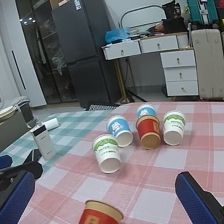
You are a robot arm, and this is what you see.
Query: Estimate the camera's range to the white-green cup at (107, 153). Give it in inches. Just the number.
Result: 15.5
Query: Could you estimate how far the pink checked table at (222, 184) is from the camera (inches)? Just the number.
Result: 10.1
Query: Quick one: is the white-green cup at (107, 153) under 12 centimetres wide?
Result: Yes
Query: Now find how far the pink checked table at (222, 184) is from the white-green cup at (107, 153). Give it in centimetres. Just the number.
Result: 26.5
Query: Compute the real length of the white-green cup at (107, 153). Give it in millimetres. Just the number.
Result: 101
